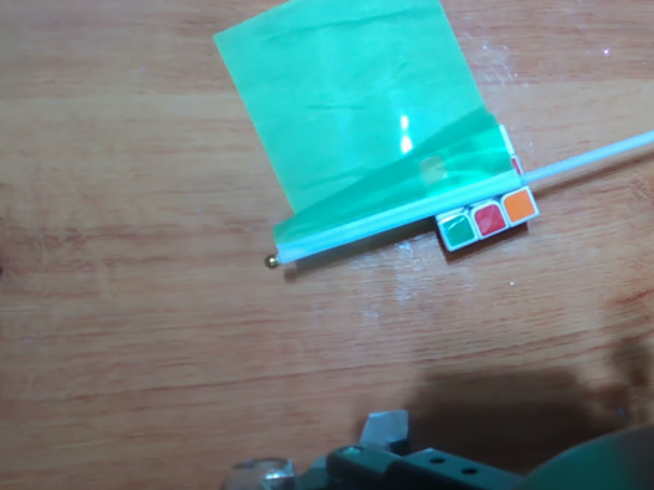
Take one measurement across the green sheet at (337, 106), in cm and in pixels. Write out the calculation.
True span ≈ 13.9 cm
Edge pixels: (257, 131), (468, 68)
Apparent span = √((468 - 257)² + (131 - 68)²) = 220 px
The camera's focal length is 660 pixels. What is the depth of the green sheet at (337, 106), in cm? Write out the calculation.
Distance from the camera = focal length × true span / apparent span = 660 × 13.9 / 220 = 41.7 cm
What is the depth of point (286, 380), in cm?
42.5
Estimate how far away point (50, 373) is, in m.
0.423
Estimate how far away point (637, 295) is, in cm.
42.6
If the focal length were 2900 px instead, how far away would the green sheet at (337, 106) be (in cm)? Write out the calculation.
Distance from the camera = focal length × true span / apparent span = 2900 × 13.9 / 220 = 183.2 cm
